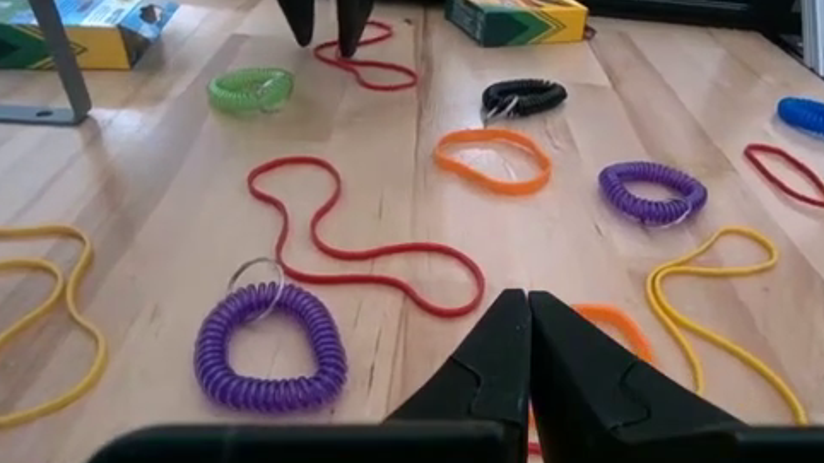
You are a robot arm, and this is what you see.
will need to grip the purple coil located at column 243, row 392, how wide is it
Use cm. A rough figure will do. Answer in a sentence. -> The real width of the purple coil located at column 243, row 392 is roughly 5 centimetres.
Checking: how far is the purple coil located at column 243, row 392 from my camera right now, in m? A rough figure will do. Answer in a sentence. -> From where the picture was taken, the purple coil located at column 243, row 392 is about 0.16 metres away.
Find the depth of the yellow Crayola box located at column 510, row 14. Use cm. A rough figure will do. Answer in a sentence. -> In camera coordinates, the yellow Crayola box located at column 510, row 14 has a depth of 43 centimetres.
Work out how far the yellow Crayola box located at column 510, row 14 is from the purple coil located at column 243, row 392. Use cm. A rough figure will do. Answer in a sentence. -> Going straight from the yellow Crayola box located at column 510, row 14 to the purple coil located at column 243, row 392 covers 35 centimetres.
